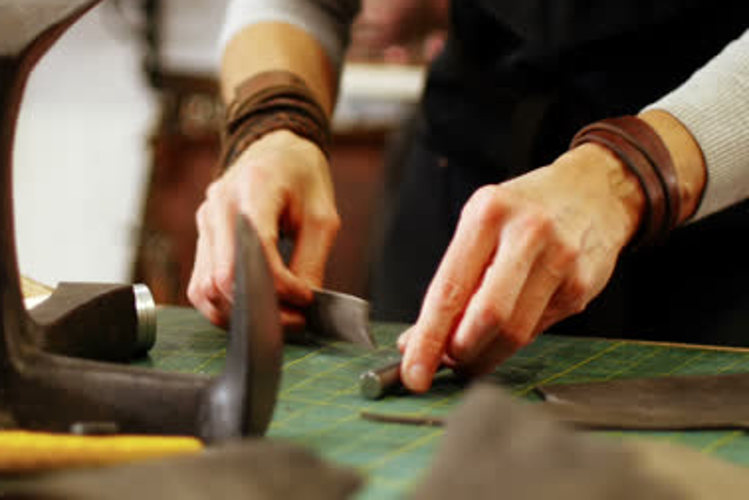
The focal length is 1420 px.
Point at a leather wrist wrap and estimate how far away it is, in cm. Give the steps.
Pixel: (644, 169)
Edges: (615, 118), (672, 229)
Span in the image = sqrt((672 - 615)**2 + (229 - 118)**2) = 125 px
Real span ~ 7.4 cm
Depth = focal length * real span / span in the image = 1420 * 7.4 / 125 = 84.1 cm
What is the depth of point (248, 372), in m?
0.678
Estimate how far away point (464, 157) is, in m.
1.173
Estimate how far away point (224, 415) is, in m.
0.692
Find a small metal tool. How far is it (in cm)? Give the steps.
Pixel: (383, 381)
Edges: (361, 389), (442, 366)
Span in the image = sqrt((442 - 361)**2 + (389 - 366)**2) = 84 px
Real span ~ 4.8 cm
Depth = focal length * real span / span in the image = 1420 * 4.8 / 84 = 81.1 cm
